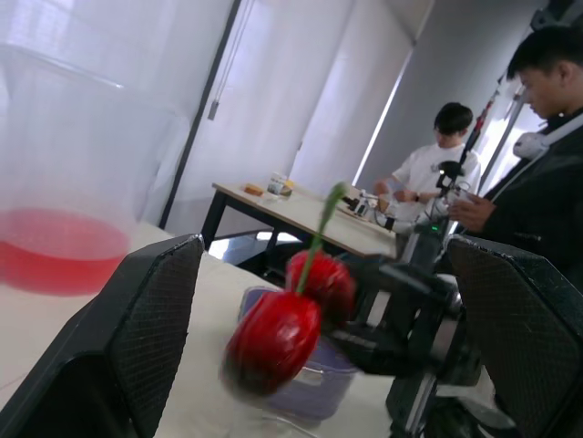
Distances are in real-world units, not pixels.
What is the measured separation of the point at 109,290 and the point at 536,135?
1.100 meters

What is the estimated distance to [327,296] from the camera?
11.3cm

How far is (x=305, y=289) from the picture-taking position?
0.111 m

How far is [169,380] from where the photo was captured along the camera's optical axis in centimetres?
7.7

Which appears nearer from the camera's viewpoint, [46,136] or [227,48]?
[46,136]

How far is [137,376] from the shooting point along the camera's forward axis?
63 millimetres

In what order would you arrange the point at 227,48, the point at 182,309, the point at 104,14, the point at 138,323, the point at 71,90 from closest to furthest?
the point at 138,323 → the point at 182,309 → the point at 71,90 → the point at 104,14 → the point at 227,48

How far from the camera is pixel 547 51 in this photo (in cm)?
90.5

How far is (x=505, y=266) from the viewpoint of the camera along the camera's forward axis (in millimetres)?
74

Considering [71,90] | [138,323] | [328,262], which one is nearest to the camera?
[138,323]

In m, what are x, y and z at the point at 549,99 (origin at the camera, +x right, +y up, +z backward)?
(0.670, 0.315, -0.925)

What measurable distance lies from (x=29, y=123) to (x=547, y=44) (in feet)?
3.703

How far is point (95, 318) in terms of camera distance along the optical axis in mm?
60

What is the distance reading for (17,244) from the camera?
0.409m

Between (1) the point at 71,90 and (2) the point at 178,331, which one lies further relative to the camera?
(1) the point at 71,90

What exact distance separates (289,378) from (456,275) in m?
0.052

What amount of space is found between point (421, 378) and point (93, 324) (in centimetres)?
14.7

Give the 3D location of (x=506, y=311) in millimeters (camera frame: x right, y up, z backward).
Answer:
(44, -19, -74)

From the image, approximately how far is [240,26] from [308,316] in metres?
1.469

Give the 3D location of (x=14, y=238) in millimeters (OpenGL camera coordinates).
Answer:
(-323, -21, -409)

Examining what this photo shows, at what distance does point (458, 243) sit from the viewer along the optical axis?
95mm

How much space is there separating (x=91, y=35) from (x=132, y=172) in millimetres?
619

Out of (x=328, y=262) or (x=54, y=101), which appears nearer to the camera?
(x=328, y=262)
